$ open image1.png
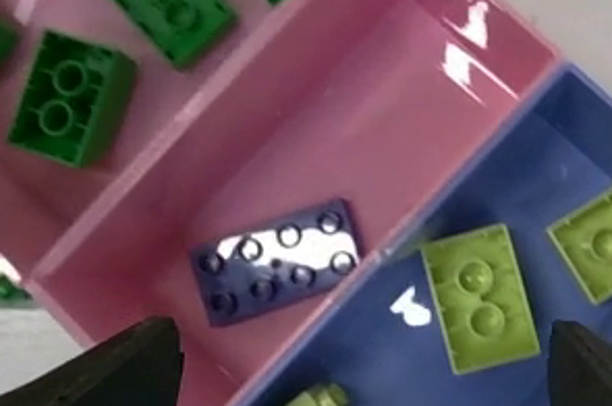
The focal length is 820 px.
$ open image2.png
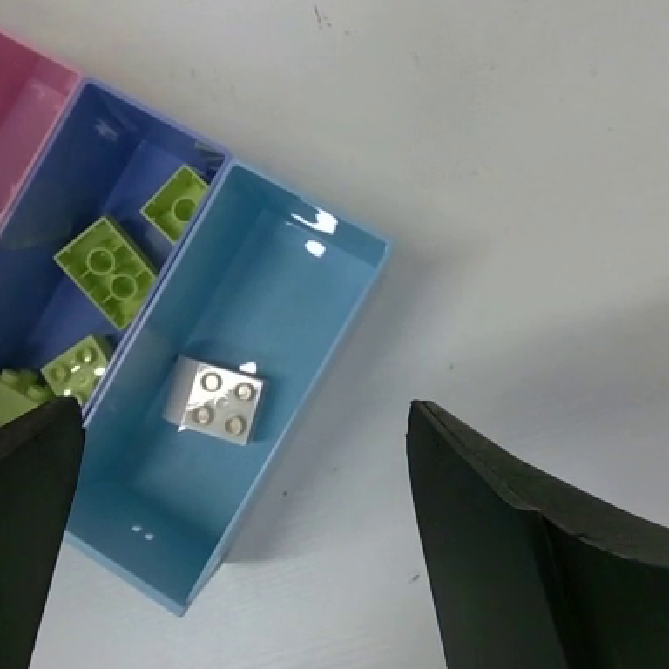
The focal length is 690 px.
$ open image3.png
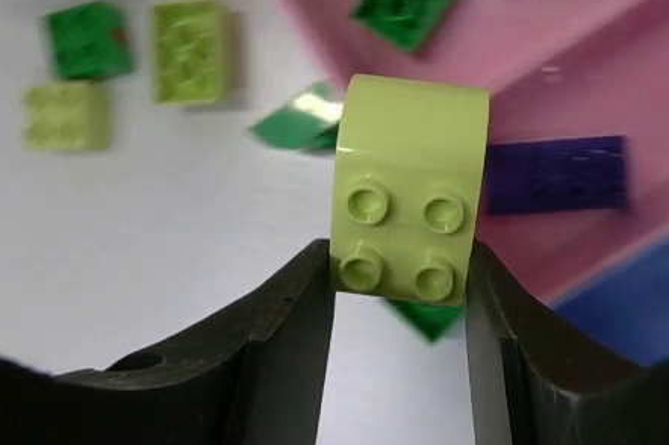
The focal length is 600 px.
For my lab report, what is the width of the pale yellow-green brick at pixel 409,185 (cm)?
Just about 3.1 cm.
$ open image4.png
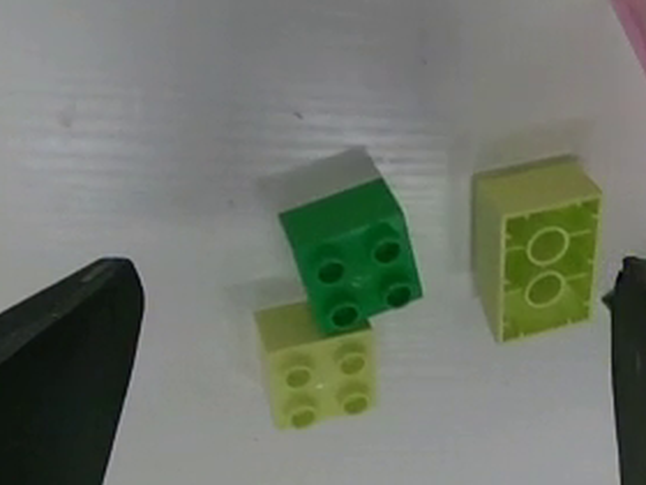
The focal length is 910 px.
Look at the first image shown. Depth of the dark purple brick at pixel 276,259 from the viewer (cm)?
30.5 cm, roughly.
